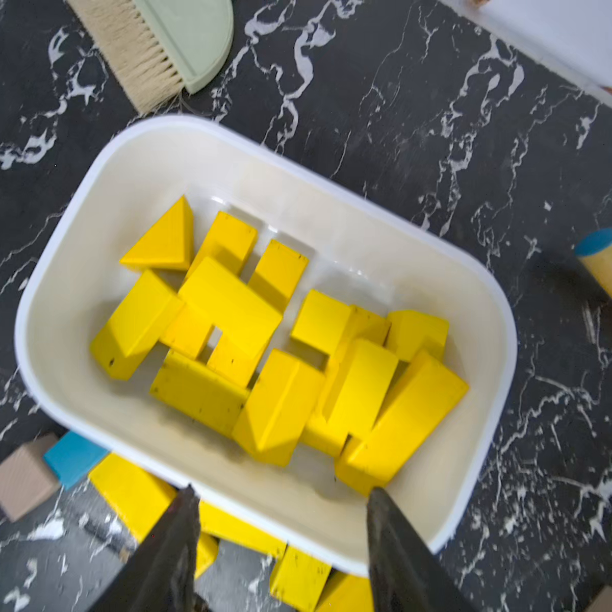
Query: In the picture, is moving to the short yellow block @ (150, 307) from the centre a move towards or away from the left edge?
Result: towards
Query: Turn this picture through a half turn: is the yellow cube @ (187, 387) then on the right or left of it?
Result: right
Query: After a vertical flip of this frame, where would the white tub @ (174, 156) appear: left or right?
Result: left
